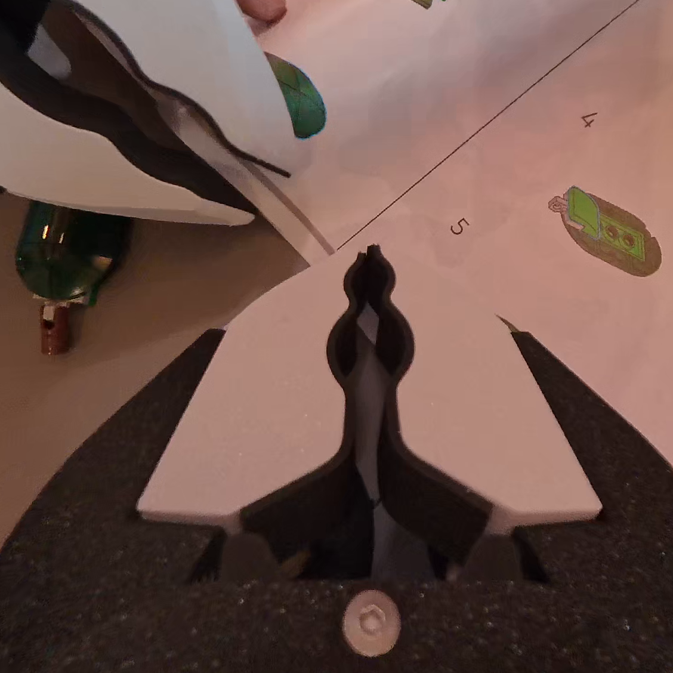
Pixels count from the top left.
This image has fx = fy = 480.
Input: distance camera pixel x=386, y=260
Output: roughly 11.5 centimetres
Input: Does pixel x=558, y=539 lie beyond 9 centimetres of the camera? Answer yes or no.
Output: no
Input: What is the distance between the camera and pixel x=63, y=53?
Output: roughly 16.0 centimetres
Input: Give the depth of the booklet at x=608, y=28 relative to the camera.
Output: roughly 12.9 centimetres
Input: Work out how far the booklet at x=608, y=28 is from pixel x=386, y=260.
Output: roughly 10.2 centimetres
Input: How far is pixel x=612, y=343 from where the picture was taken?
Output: roughly 13.3 centimetres
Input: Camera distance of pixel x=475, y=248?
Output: roughly 13.8 centimetres
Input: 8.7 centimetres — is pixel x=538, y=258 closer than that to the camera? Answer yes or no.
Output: no
